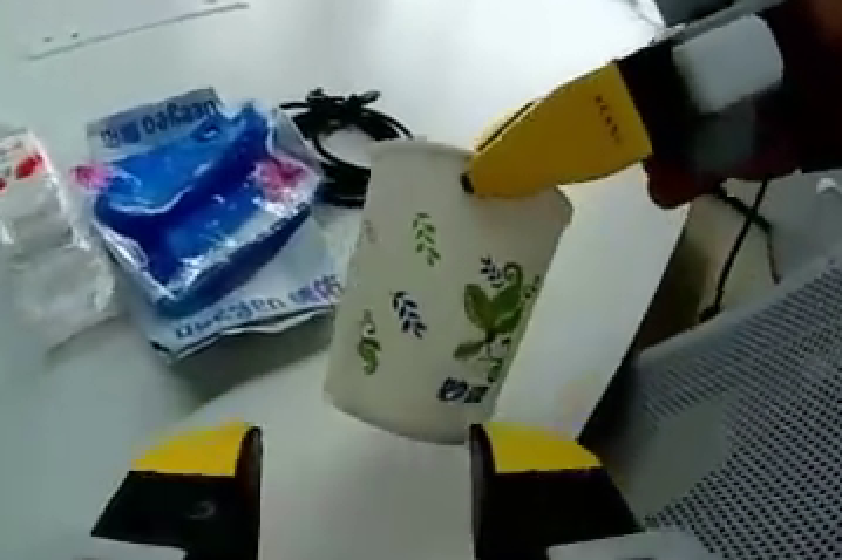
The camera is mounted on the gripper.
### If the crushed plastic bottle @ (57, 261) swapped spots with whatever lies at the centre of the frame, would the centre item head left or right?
Left.

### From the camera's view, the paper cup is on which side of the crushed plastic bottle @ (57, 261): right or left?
Right.

